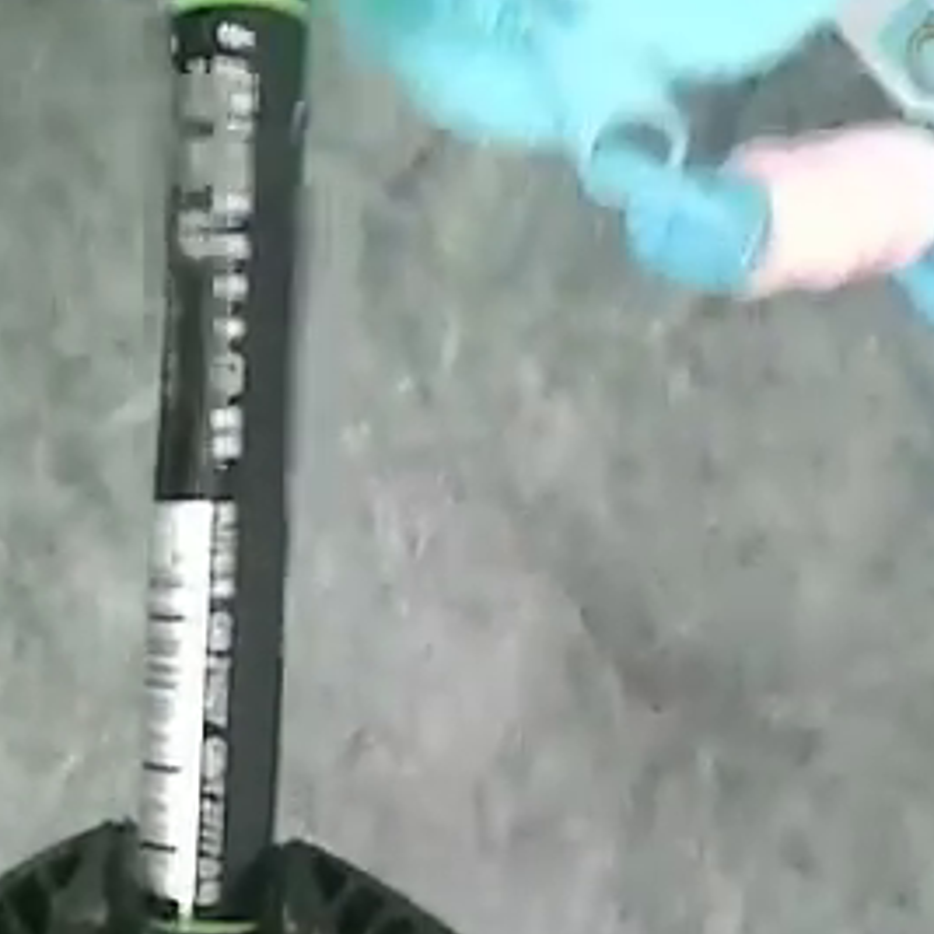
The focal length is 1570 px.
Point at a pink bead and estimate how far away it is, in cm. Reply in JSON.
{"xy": [809, 211], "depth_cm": 22.0}
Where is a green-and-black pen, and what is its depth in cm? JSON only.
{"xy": [218, 494], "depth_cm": 12.6}
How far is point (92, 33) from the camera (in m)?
0.217
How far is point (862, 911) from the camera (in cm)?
24.5
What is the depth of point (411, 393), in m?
0.227
